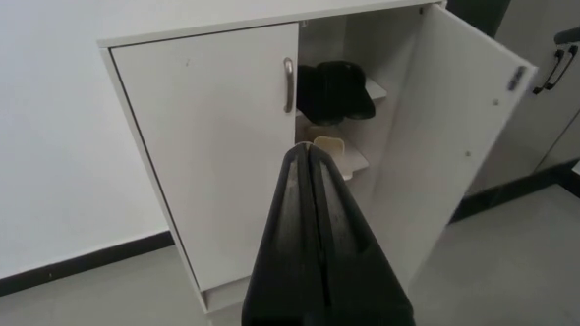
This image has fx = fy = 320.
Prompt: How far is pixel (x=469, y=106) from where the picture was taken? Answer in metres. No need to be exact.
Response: 0.55 m.

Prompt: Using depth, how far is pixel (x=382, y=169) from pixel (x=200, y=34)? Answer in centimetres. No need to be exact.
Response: 58 cm.

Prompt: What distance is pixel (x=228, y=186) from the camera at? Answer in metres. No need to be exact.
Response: 0.60 m.

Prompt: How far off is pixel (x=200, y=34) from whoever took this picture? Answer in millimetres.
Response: 408 mm.

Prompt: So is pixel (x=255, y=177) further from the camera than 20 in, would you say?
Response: Yes.

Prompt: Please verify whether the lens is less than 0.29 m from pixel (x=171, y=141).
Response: No.

